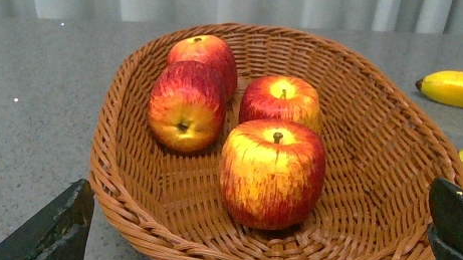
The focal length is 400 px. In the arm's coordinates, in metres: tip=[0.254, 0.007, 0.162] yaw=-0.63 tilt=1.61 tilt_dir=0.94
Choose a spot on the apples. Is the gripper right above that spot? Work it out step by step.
Apples: at (272, 170)
Going straight down, the gripper lands: below the picture
Error right in the picture: about 0.025 m
Error up in the picture: about 0.103 m
Picture right, in the arm's axes = (cos(yaw), sin(yaw)) = (cos(-0.63), sin(-0.63)) = (0.808, -0.589)
Picture up, in the arm's axes = (-sin(yaw), cos(yaw)) = (0.589, 0.808)
Move = error right * picture right + error up * picture up = 0.025 * (0.808, -0.589) + 0.103 * (0.589, 0.808) = (0.081, 0.068) m
Goal = tip + move = (0.254, 0.007) + (0.081, 0.068) = (0.335, 0.075) m
Distance to move = sqrt(0.081^2 + 0.068^2) = 0.106 m
Lined up (within 0.02 m)? 0.106 >= 0.02, so no
